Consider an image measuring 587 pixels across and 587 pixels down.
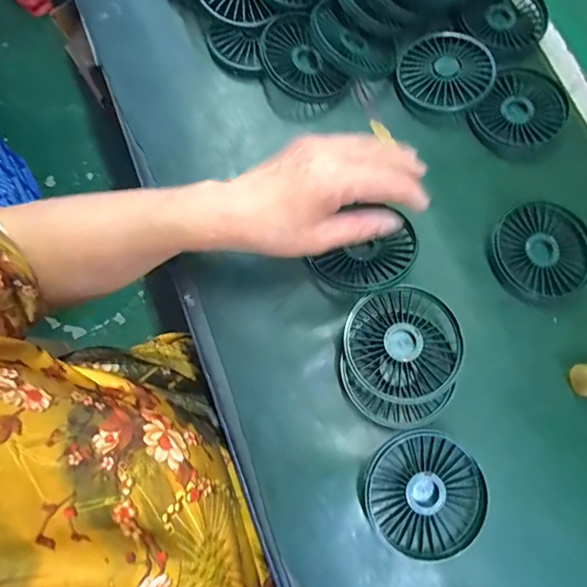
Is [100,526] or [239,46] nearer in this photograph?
[100,526]

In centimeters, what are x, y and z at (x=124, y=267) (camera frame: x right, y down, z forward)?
(-12.9, -2.0, 31.0)

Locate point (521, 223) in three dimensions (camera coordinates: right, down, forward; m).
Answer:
(0.195, -0.060, 0.344)

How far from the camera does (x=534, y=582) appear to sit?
324 mm

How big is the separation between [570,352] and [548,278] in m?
0.063

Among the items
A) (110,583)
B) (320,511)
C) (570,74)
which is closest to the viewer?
(110,583)

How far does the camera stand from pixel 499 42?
39.3 centimetres

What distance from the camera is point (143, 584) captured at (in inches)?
7.40

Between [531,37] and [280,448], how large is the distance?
0.447 meters

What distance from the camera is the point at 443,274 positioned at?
0.336 m

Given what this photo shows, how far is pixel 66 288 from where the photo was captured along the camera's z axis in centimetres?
31.5

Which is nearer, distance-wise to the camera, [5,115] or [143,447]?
[143,447]

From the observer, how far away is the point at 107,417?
0.209m

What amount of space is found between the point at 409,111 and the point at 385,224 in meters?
0.173

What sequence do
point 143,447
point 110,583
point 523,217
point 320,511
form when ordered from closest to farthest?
point 110,583, point 143,447, point 320,511, point 523,217

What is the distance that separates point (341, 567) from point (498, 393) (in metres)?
0.176

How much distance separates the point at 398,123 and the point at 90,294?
30.9cm

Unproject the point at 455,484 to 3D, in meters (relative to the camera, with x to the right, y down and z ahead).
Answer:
(0.120, 0.141, 0.299)

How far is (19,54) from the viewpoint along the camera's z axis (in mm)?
1178

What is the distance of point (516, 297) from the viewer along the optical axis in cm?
33.3

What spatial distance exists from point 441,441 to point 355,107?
301 millimetres

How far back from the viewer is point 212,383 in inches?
12.97
